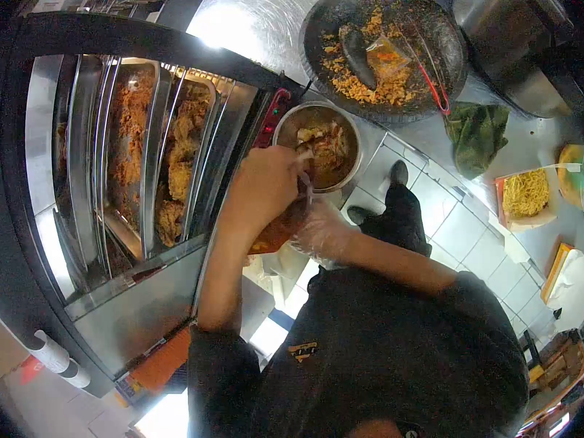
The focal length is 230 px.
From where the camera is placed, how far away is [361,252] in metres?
0.316

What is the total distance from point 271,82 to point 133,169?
31.9 cm

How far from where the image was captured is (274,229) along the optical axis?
0.959 ft

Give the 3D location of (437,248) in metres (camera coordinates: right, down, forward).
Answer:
(0.905, 0.187, 1.180)

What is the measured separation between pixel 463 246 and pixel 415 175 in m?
0.569

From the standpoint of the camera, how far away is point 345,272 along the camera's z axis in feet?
1.005

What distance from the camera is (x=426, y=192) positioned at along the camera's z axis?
1112 millimetres

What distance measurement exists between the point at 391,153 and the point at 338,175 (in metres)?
0.868

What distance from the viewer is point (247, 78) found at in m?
0.372

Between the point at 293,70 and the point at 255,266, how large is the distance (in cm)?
54.6

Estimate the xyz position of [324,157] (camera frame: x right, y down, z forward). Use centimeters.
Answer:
(6.5, -12.4, 44.1)

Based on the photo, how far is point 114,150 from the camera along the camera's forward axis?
0.379 m

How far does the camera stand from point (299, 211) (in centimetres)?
30.4

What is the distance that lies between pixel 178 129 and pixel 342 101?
306 mm

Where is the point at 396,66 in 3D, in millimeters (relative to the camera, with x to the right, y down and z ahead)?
(207, -302, 334)

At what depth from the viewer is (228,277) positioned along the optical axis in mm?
259

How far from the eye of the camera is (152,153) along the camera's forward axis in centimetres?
30.0
